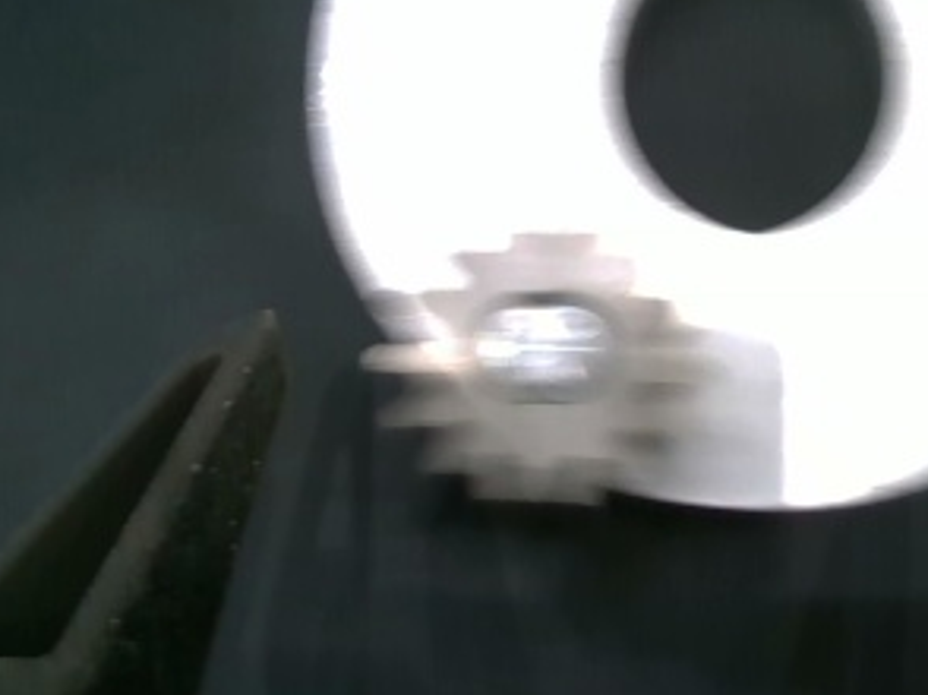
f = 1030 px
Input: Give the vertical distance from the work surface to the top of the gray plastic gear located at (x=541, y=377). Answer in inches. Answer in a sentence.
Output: The top of the gray plastic gear located at (x=541, y=377) is 1.3 inches above the work surface.
